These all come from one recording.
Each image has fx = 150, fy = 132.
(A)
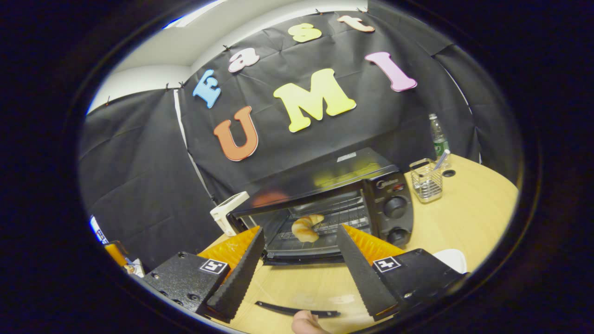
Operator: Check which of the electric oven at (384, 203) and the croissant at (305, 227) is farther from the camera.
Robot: croissant
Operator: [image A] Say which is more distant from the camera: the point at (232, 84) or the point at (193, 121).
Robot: point at (193, 121)
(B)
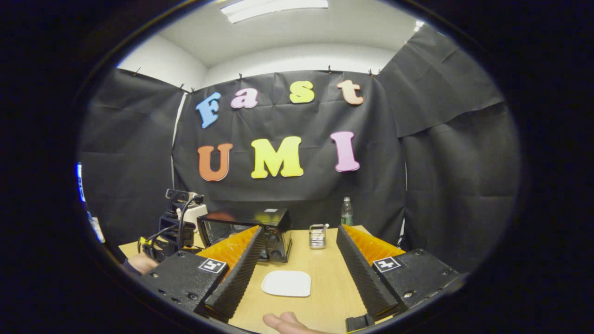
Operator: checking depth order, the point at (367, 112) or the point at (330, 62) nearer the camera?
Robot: point at (367, 112)
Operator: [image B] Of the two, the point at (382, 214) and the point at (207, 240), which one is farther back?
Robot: point at (382, 214)
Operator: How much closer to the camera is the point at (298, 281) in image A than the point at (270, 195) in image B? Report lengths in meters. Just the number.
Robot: 0.731
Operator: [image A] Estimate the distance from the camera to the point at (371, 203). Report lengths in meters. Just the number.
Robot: 0.183
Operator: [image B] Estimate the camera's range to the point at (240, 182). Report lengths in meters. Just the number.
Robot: 0.960
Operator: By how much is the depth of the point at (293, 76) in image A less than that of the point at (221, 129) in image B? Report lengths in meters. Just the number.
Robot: 0.380
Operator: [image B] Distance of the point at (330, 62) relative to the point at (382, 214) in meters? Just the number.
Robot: 1.593
